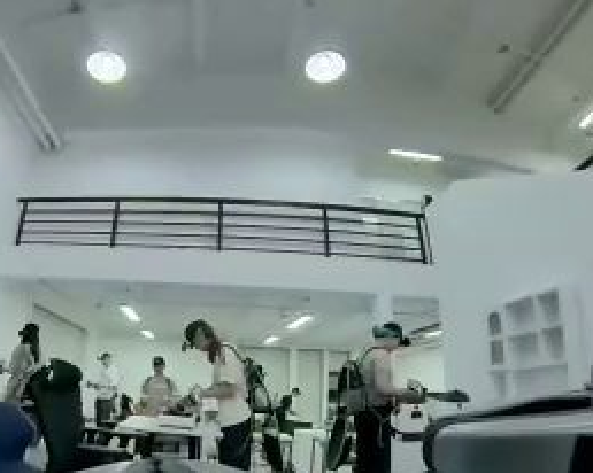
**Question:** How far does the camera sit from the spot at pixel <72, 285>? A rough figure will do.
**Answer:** 4.00 metres

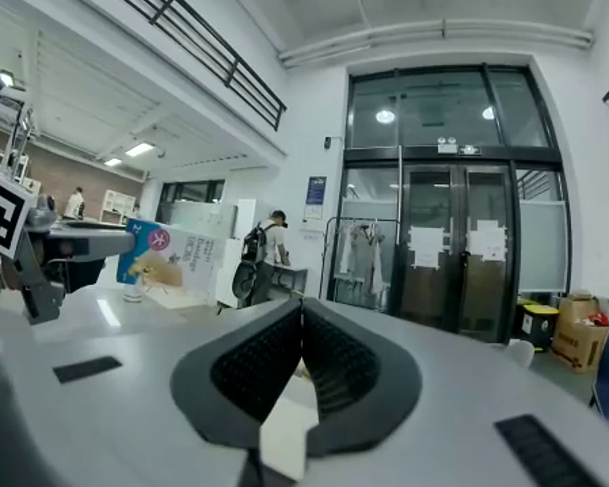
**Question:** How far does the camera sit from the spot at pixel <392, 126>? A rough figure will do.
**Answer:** 2.74 metres

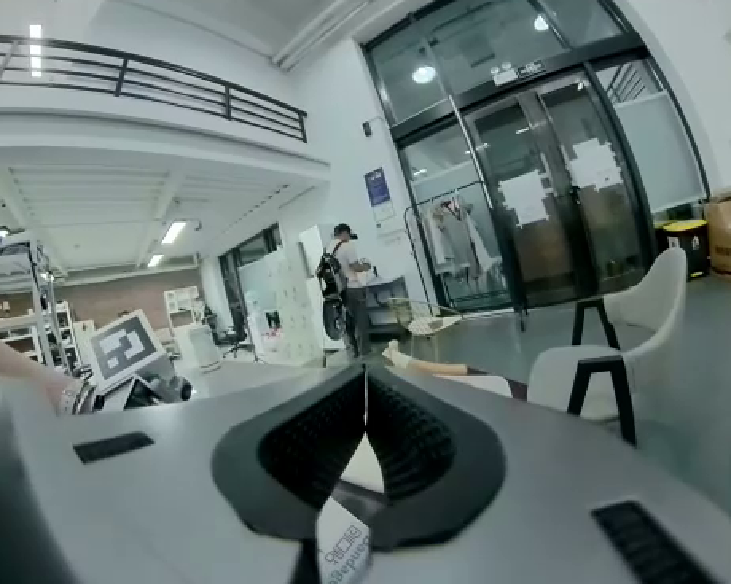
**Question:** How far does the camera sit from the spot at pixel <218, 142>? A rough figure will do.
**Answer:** 1.87 metres

